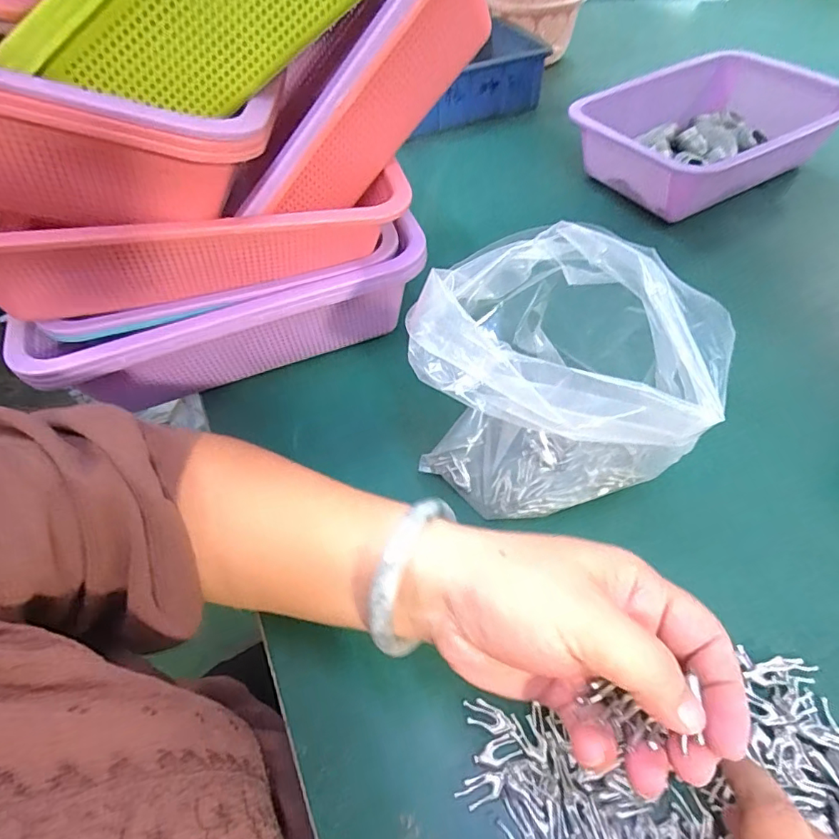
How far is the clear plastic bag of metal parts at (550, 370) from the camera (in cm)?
30.7
